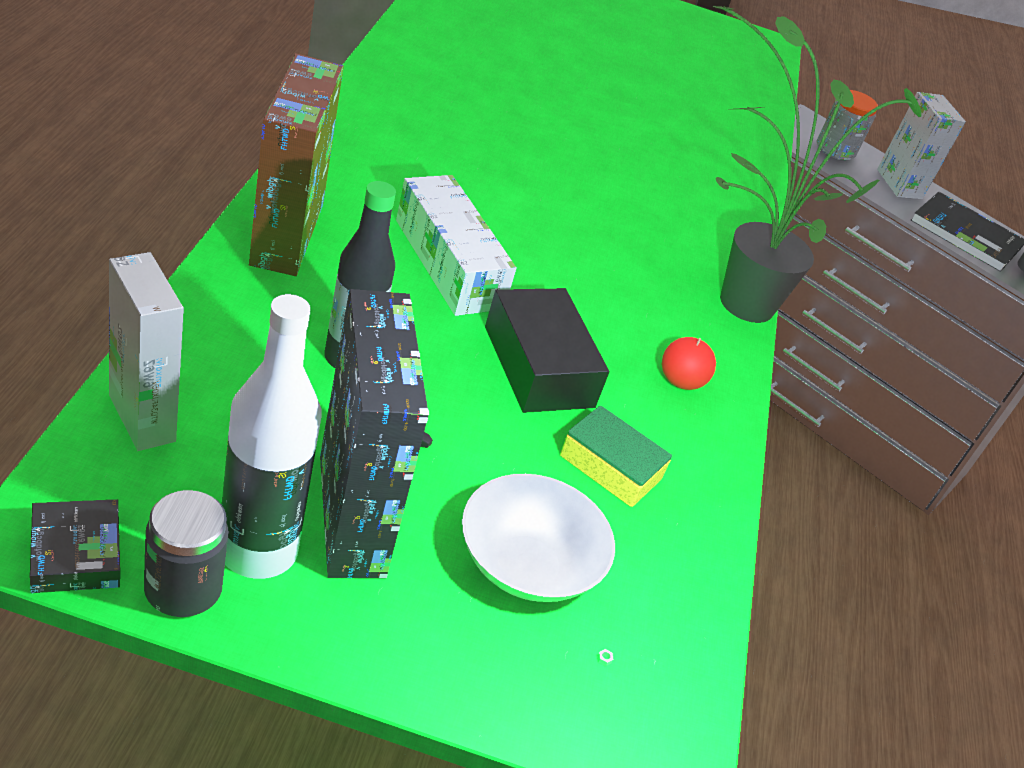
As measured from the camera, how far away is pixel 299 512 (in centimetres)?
105.0

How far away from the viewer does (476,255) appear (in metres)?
1.418

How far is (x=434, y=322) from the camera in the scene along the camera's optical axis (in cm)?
141.5

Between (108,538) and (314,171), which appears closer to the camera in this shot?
(108,538)

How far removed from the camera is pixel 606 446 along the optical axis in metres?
1.266

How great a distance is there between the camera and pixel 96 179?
104.47 inches

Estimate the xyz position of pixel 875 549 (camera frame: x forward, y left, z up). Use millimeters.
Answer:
(2360, -739, -336)

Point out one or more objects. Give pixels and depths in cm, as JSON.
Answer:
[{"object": "jar", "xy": [185, 553], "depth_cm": 97.4}]

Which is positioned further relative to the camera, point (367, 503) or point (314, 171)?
point (314, 171)

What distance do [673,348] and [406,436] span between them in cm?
51.6

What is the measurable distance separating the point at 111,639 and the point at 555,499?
0.449 m

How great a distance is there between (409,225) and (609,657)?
0.659 m

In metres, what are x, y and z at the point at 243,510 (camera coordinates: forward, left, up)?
(1.024, 0.237, -0.112)

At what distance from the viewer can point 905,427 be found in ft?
7.917

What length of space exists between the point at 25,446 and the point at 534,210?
1043 mm

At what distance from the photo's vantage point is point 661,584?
119.4cm

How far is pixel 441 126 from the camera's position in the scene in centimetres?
175.4

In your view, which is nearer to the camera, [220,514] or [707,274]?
[220,514]
